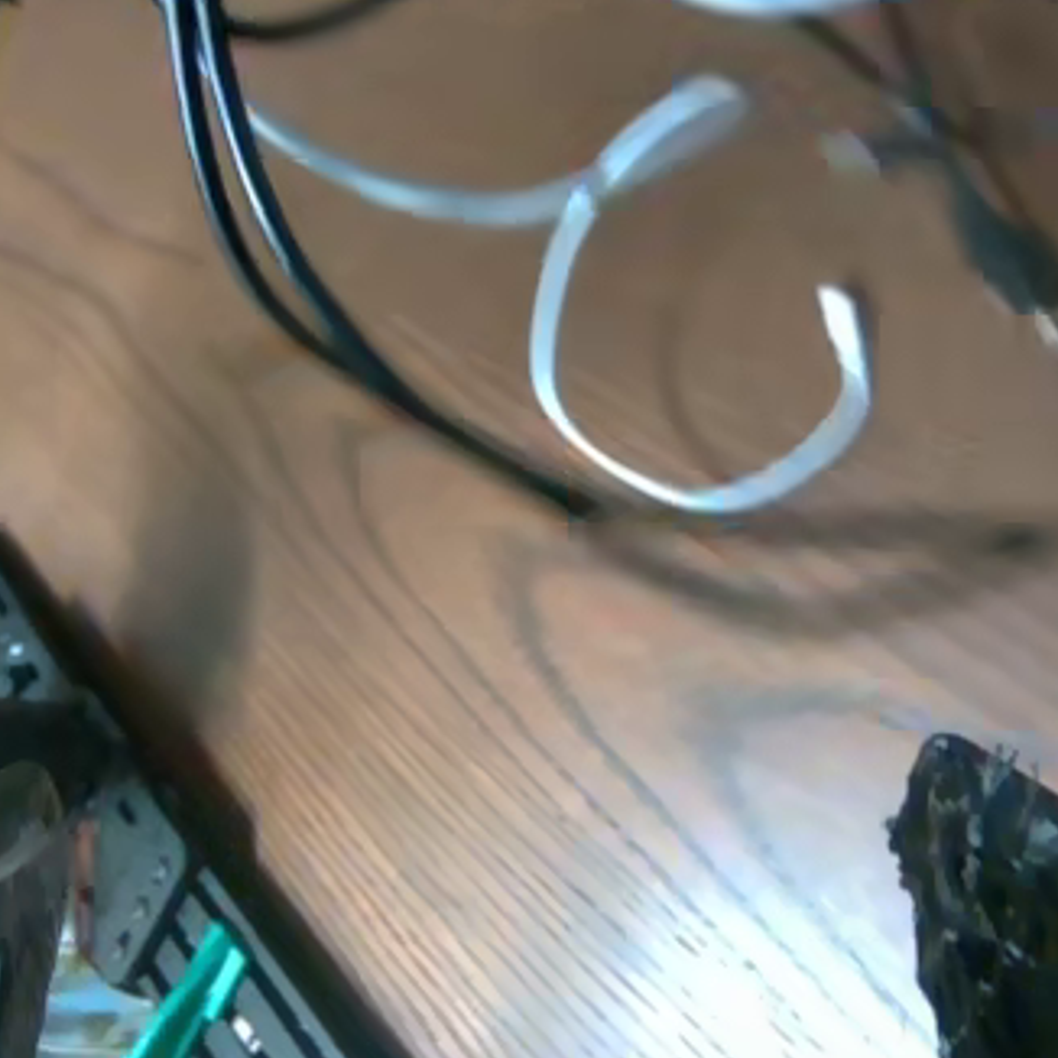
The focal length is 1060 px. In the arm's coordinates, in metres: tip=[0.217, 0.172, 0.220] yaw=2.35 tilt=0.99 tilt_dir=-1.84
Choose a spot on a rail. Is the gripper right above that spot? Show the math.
Rail: at (92, 790)
Spot straight below the gripper: (1004, 890)
Error right in the picture ≈ -0.352 m
Error up in the picture ≈ 0.042 m
Picture right, in the arm's axes = (cos(yaw), sin(yaw)) = (cos(2.35), sin(2.35)) = (-0.703, 0.711)
Picture up, in the arm's axes = (-sin(yaw), cos(yaw)) = (-0.711, -0.703)
Move = error right × picture right + error up × picture up = -0.352 × (-0.703, 0.711) + 0.042 × (-0.711, -0.703) = (0.218, -0.280) m
New position = tip + move = (0.217, 0.172) + (0.218, -0.280) = (0.435, -0.108) m
Distance to move = √(0.218² + (-0.280)²) = 0.355 m
Lined up (within 0.02 m)? 0.355 ≥ 0.02, so no
